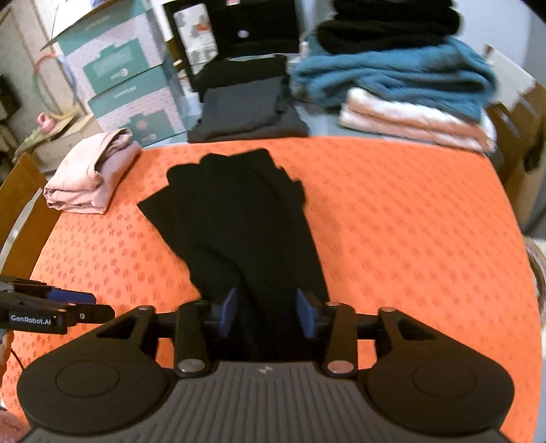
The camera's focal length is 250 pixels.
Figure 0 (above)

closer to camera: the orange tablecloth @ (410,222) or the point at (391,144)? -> the orange tablecloth @ (410,222)
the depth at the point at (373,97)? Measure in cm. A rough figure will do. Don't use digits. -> thirty-one centimetres
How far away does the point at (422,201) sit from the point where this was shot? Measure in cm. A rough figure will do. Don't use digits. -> twenty-eight centimetres
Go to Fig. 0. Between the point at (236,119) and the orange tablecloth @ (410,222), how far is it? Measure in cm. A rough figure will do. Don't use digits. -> thirty centimetres
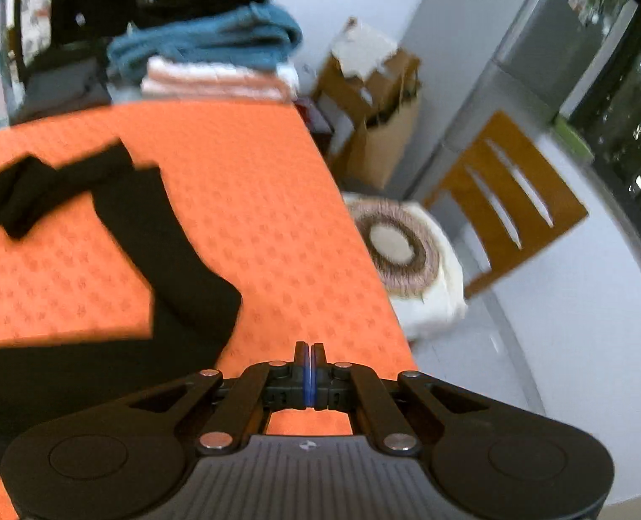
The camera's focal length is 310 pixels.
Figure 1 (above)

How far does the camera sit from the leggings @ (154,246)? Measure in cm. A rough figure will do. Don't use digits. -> twenty-seven centimetres
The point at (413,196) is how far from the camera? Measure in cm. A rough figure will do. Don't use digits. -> one hundred twenty-two centimetres
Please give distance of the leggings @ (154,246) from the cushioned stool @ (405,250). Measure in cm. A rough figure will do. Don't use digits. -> seventy-three centimetres
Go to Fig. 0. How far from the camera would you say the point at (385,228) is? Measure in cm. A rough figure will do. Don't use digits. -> twenty-seven centimetres
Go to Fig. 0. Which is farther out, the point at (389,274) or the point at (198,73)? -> the point at (198,73)
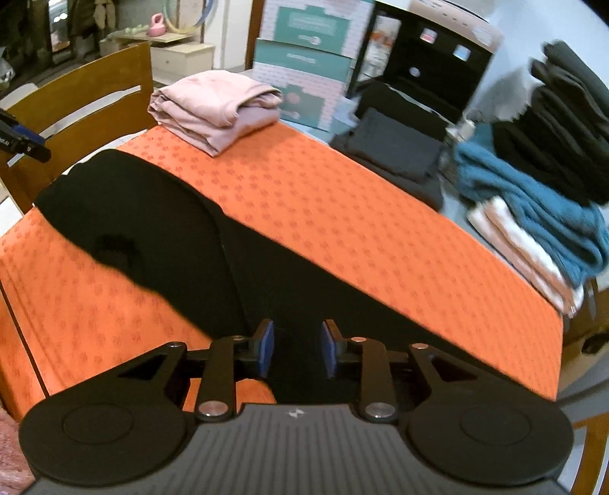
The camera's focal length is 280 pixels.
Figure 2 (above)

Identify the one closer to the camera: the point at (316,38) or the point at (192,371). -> the point at (192,371)
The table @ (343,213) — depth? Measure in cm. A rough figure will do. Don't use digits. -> thirty-seven centimetres
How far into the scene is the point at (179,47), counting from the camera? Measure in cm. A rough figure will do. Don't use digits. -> one hundred ninety-nine centimetres
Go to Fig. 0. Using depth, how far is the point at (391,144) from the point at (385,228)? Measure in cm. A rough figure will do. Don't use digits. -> sixteen centimetres
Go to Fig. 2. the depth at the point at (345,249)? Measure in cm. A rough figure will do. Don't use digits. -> thirty-three centimetres
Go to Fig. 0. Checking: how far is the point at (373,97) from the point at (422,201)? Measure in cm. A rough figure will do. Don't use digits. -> seventeen centimetres
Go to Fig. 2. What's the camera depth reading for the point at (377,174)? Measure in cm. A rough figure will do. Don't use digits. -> forty-three centimetres
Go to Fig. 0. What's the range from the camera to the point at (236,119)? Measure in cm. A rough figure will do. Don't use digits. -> thirty-nine centimetres
